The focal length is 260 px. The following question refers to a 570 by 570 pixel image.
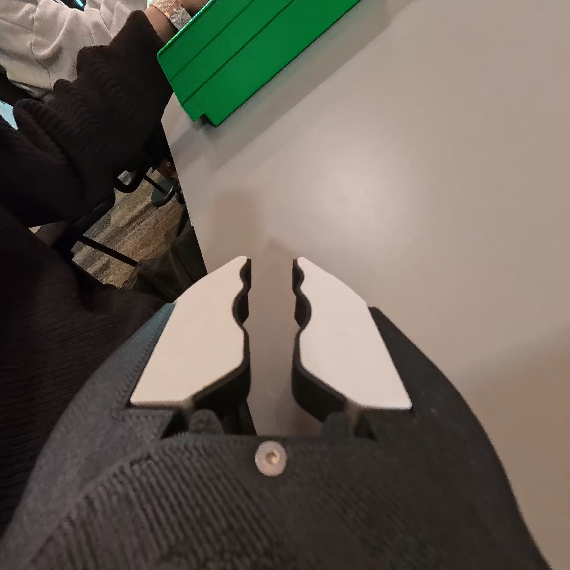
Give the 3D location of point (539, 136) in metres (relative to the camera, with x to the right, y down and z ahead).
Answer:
(0.155, -0.091, 0.166)

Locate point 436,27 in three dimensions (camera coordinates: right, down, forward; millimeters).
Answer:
(138, -238, 242)

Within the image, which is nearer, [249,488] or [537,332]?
[249,488]

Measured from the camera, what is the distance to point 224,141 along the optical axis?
1.105ft

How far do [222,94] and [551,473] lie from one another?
1.415 feet

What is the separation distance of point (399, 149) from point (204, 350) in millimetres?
214

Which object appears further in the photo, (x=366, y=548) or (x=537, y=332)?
(x=537, y=332)

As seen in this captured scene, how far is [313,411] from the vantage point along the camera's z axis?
7.7 centimetres

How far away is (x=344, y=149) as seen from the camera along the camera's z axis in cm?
23.5

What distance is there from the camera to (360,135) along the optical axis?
23.3 centimetres

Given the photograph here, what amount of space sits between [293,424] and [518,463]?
0.10 metres

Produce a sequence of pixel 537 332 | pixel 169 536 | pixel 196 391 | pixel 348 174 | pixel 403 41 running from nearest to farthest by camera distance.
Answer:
pixel 169 536 < pixel 196 391 < pixel 537 332 < pixel 348 174 < pixel 403 41

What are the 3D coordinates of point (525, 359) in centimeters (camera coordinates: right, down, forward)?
(11.2, 3.4, 13.1)

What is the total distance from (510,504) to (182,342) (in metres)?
0.08

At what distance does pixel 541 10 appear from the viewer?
0.653 feet

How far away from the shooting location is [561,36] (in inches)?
7.26

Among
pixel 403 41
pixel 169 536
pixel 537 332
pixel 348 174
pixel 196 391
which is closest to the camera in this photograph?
pixel 169 536

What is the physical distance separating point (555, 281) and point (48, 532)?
0.657 feet

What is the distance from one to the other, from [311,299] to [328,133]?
218 millimetres

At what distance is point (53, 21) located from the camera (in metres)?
0.66

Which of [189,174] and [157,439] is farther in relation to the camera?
[189,174]

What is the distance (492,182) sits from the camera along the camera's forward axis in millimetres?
168

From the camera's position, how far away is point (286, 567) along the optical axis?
1.58 inches
